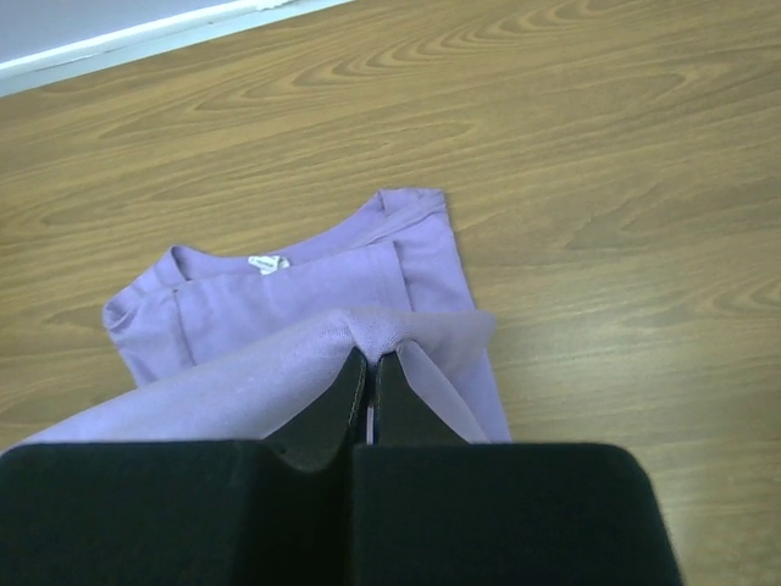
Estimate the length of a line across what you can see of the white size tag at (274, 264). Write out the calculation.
Real size ≈ 3.1 cm
Edge pixels: (250, 264), (289, 264)
Size in pixels = 289 - 250 = 39 px
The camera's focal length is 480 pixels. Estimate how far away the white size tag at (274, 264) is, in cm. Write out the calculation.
Depth = focal length × real size / size in pixels = 480 × 3.1 / 39 = 38.2 cm
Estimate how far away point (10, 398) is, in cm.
40.3
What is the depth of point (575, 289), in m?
0.325
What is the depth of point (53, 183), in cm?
43.4
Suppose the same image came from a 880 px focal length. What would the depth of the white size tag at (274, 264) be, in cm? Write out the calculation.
Depth = focal length × real size / size in pixels = 880 × 3.1 / 39 = 69.9 cm
